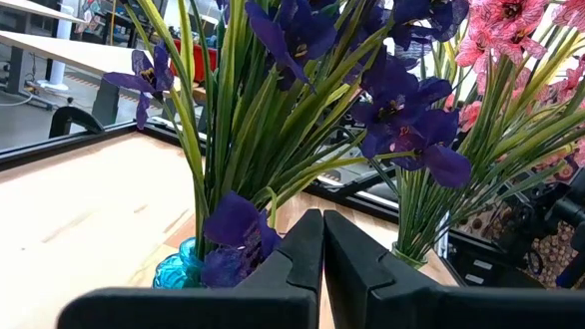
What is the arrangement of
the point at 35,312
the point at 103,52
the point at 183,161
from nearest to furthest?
the point at 35,312
the point at 183,161
the point at 103,52

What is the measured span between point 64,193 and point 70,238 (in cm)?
10.2

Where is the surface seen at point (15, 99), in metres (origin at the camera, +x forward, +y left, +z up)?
(3.053, 2.612, 0.616)

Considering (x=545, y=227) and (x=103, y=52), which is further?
(x=103, y=52)

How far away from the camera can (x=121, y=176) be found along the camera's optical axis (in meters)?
0.523

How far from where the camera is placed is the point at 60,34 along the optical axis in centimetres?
338.3

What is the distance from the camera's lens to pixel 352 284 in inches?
2.73

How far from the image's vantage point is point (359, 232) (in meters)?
0.084

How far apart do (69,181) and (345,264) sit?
0.502 m

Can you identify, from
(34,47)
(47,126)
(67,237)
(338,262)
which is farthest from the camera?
(47,126)

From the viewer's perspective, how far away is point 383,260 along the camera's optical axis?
2.70 inches

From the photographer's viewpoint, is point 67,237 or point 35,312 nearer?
point 35,312

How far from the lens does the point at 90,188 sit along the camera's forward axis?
457 millimetres

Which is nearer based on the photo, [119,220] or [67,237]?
[67,237]

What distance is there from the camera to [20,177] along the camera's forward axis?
0.423 m

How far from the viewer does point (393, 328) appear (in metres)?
0.050

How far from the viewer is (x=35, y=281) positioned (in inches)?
11.23

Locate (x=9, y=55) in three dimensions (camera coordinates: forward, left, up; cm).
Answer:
(313.2, 272.8, 105.4)

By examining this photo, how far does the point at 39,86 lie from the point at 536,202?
158.93 inches

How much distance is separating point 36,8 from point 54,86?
0.779 m

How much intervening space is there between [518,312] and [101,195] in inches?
20.04

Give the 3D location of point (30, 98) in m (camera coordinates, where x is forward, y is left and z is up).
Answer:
(3.168, 2.565, 0.650)

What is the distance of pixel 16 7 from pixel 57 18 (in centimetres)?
47.9
